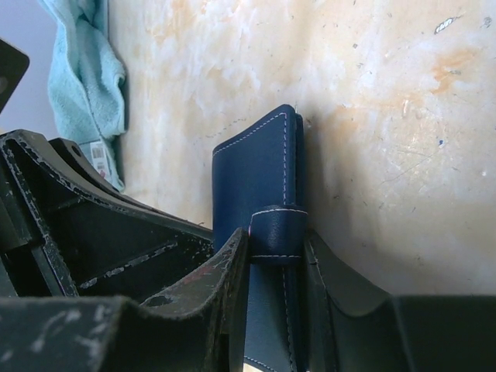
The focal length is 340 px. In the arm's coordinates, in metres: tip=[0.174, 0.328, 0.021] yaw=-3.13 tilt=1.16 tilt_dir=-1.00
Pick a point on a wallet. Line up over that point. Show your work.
Wallet: pixel (260, 158)
Going straight down, the gripper lands at: (301, 232)
Offset right in the image ≈ -0.002 m
Offset up in the image ≈ 0.034 m
Image right, in the arm's axes = (cos(yaw), sin(yaw)) = (cos(-3.13), sin(-3.13)) = (-1.000, -0.012)
Image up, in the arm's axes = (-sin(yaw), cos(yaw)) = (0.012, -1.000)
Move = offset right × image right + offset up × image up = -0.002 × (-1.000, -0.012) + 0.034 × (0.012, -1.000) = (0.002, -0.034) m
Goal = tip + move = (0.174, 0.328) + (0.002, -0.034) = (0.176, 0.294) m
Length of the move = √(0.002² + (-0.034)²) = 0.034 m
Lined up before the move (within 0.02 m)? 0.034 ≥ 0.02, so no
